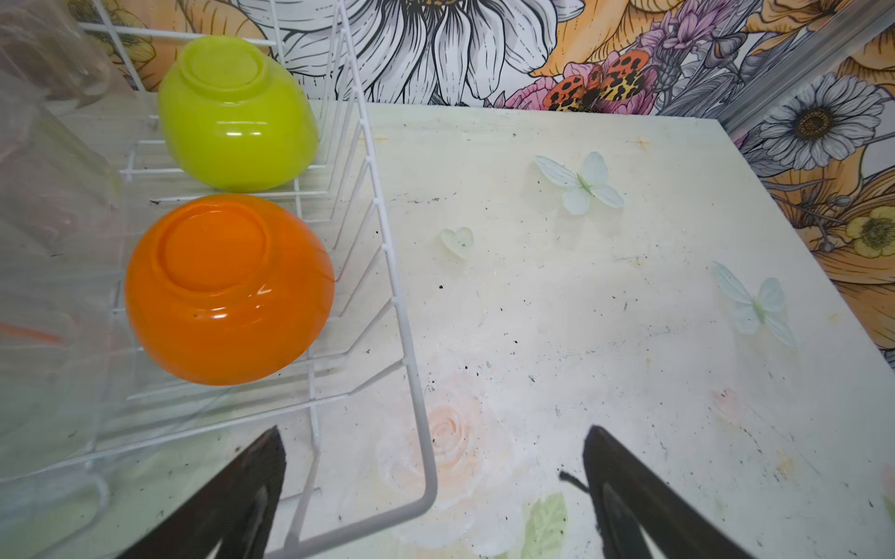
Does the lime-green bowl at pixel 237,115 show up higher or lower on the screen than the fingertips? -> higher
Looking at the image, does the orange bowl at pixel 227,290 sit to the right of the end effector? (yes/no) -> no
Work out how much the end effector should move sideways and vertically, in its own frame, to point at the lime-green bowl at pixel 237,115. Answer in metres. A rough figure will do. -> 0.13 metres left, 0.08 metres up
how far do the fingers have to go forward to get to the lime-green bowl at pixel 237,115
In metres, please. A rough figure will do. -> 0.18 metres
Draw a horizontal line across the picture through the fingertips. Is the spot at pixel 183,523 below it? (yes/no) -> yes
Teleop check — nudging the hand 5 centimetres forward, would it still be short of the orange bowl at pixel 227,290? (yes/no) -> yes
